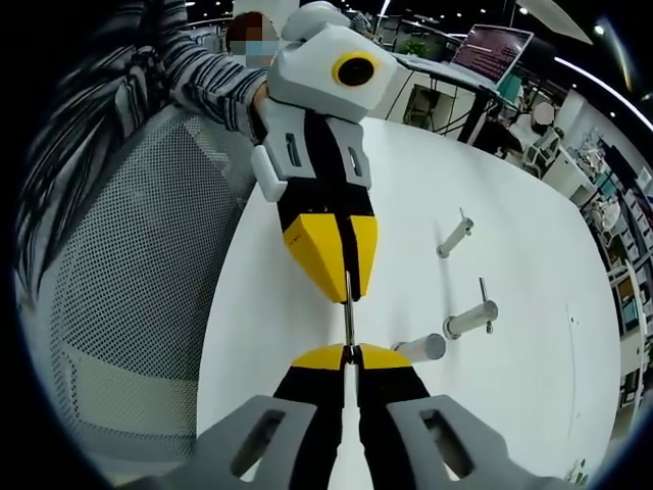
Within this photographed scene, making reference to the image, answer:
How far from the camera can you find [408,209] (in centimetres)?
28.4

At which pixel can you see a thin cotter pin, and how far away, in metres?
(349, 322), 0.117 metres

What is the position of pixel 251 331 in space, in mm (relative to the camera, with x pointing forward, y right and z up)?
(179, -82, -76)

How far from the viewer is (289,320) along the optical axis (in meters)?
0.190

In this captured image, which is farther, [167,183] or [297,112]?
[167,183]

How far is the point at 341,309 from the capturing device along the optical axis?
0.201m

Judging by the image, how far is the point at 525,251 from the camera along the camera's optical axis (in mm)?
279

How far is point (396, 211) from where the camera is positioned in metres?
0.278

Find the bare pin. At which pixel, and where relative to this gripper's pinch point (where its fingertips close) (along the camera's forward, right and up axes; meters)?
[420,348], offset (0.009, 0.053, -0.008)

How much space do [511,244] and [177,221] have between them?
478 mm

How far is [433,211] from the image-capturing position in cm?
28.9

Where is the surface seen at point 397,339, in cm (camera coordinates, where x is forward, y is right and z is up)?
(19.0, 5.5, -8.6)

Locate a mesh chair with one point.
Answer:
(133, 305)

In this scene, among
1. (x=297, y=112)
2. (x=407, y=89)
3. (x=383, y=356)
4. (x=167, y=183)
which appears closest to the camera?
(x=383, y=356)

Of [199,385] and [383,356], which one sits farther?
[199,385]

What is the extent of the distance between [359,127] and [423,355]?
0.178 meters

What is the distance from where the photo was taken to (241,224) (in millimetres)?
240

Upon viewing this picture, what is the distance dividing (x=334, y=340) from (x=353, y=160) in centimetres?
15.1

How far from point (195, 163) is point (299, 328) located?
227 millimetres

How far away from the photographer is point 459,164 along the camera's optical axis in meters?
0.381
